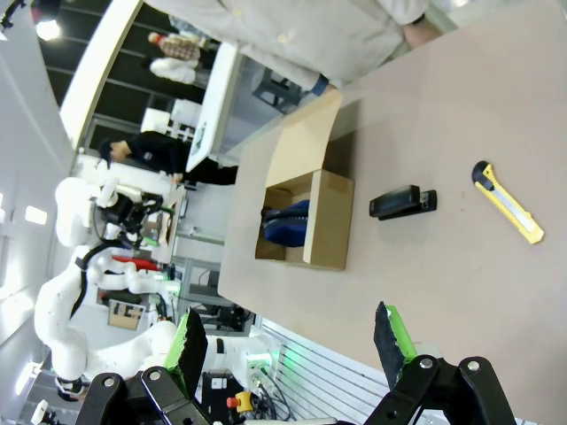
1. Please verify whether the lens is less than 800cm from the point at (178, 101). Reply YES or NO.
YES
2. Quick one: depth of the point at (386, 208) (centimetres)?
~49.9cm
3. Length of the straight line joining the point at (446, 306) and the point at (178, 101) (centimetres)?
~528.7cm
